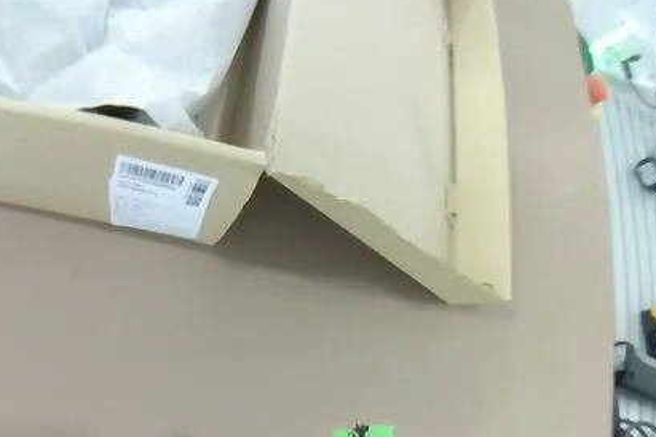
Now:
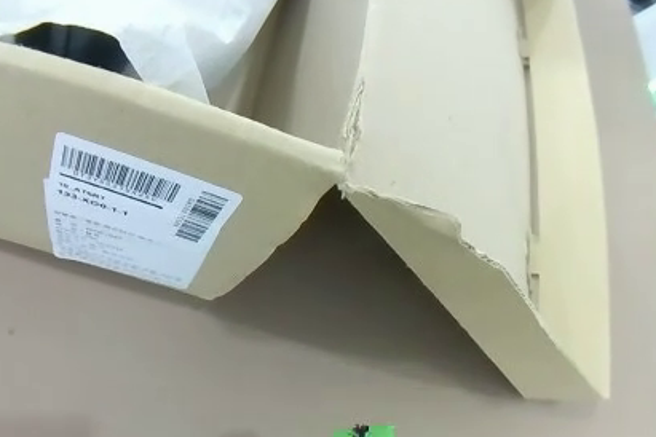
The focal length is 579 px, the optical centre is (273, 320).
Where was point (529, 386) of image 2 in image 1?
[449, 296]
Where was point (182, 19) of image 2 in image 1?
[176, 90]
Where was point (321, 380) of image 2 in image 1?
[291, 294]
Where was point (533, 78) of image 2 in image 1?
[456, 61]
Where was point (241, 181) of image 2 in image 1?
[216, 172]
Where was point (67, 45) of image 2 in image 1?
[120, 112]
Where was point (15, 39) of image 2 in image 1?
[93, 111]
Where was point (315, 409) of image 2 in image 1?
[287, 313]
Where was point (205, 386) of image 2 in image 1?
[212, 301]
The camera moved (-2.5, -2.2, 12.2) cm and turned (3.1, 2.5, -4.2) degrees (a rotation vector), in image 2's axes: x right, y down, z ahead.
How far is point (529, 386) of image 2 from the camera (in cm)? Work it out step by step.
In image 1: (449, 296)
Lens distortion: too large to triangulate
Estimated depth ≈ 26.0 cm
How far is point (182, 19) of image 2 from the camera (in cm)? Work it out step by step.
In image 1: (176, 90)
Lens distortion: too large to triangulate
Estimated depth ≈ 12.1 cm
